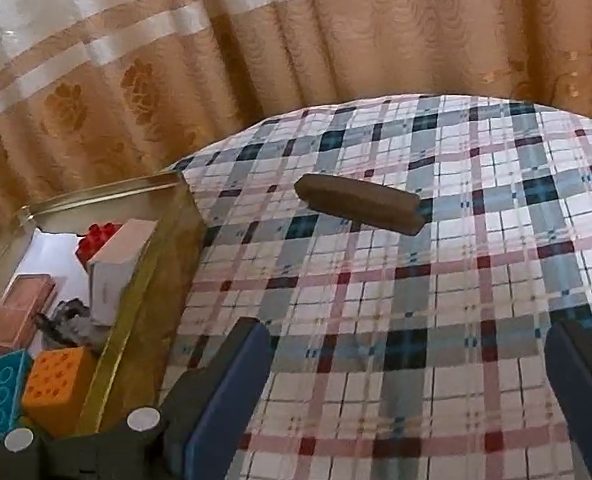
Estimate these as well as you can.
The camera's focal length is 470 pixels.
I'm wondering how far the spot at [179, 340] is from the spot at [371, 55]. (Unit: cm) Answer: 33.2 cm
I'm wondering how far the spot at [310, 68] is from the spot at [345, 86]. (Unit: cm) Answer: 4.5 cm
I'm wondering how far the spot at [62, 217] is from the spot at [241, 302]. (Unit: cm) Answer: 22.3 cm
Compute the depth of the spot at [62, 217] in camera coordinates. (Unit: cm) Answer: 40.2 cm
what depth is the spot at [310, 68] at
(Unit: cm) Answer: 48.7 cm
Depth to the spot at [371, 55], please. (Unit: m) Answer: 0.446 m
